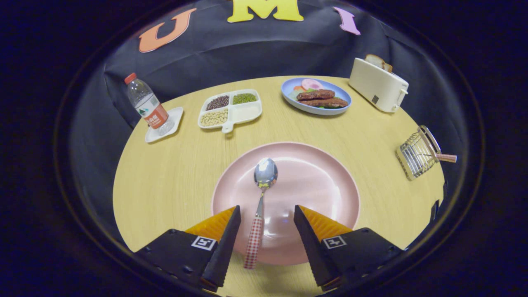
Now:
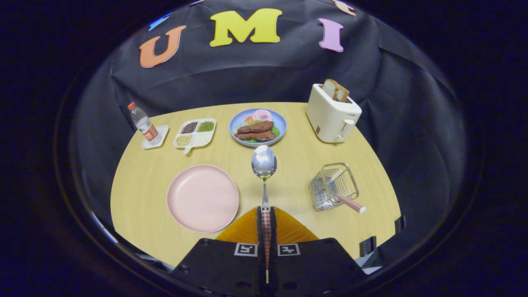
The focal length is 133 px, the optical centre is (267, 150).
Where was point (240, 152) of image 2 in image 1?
[311, 122]
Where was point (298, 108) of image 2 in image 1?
[338, 81]
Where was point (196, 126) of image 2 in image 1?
[228, 99]
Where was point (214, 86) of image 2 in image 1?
[235, 61]
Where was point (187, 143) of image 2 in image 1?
[222, 120]
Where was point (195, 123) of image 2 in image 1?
[226, 97]
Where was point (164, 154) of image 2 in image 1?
[184, 143]
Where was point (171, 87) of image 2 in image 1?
[179, 68]
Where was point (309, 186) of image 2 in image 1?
[397, 154]
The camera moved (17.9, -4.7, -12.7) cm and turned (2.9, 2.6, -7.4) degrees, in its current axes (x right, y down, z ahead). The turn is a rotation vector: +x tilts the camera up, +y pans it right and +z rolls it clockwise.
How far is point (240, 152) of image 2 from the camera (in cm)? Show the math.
Same point in image 1: (311, 122)
Lens distortion: too large to triangulate
Depth by eye: about 41.1 cm
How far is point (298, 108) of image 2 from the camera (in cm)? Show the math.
Same point in image 1: (338, 81)
Lens distortion: too large to triangulate
Depth by eye: about 60.0 cm
